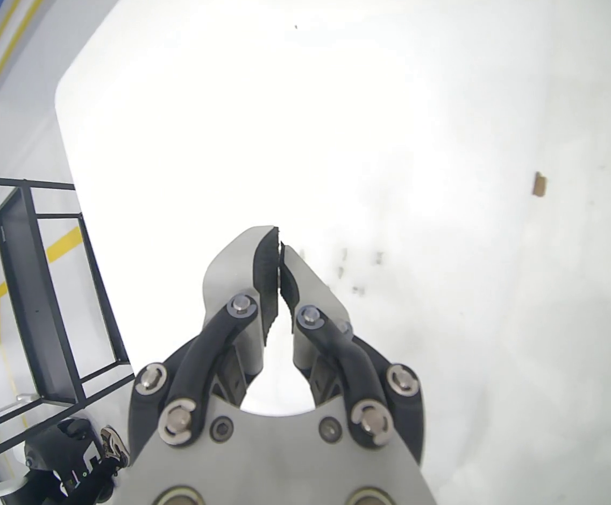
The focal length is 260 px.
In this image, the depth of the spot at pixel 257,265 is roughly 10.8 cm.
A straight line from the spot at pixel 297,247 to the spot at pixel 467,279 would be 11.6 cm long.
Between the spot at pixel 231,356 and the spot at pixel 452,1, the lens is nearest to the spot at pixel 231,356.
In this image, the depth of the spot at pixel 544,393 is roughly 16.0 cm.
